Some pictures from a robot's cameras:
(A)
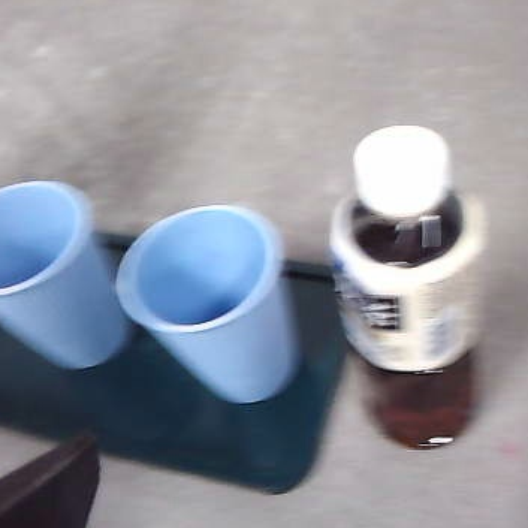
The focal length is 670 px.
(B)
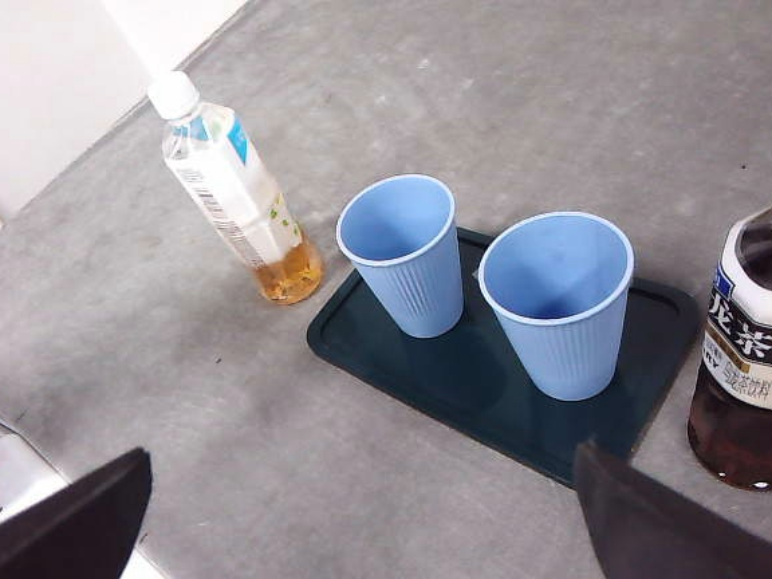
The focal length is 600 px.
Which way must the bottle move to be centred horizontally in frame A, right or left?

left

